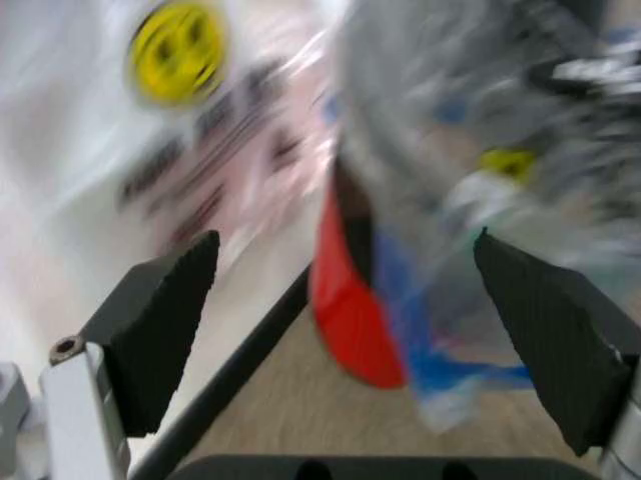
How big is the depth gap between the spot at pixel <187, 42> and the spot at pixel <151, 284>?
Answer:
221 millimeters
Do you think the spot at pixel <27, 85> or the spot at pixel <218, 73> is closer to the camera?
Answer:
The spot at pixel <27, 85>
Am I right that the spot at pixel <206, 48> is closer to the camera than the spot at pixel <115, 171>, or not? Reply YES or NO.
Answer:
NO
I want to know how far the spot at pixel <151, 284> is from the spot at pixel <206, 48>.
Answer:
290 millimeters
please estimate depth for the spot at pixel <46, 37>
Answer:
224 millimeters
